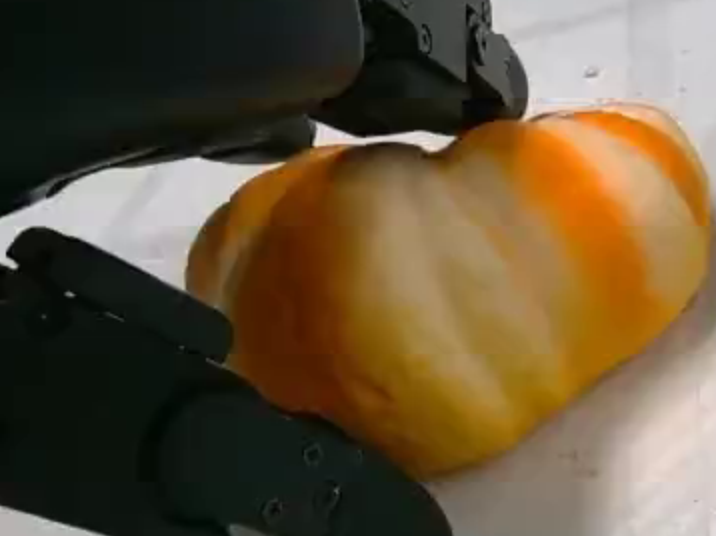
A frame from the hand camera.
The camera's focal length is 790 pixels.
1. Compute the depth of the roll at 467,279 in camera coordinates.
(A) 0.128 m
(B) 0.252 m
A
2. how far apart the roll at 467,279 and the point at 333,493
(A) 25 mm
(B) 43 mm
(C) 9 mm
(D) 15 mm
B
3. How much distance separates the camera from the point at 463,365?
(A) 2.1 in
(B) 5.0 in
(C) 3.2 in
B
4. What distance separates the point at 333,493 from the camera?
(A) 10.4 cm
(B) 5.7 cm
A
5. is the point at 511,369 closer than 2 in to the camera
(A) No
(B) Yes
A
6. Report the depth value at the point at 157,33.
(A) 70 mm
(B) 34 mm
A
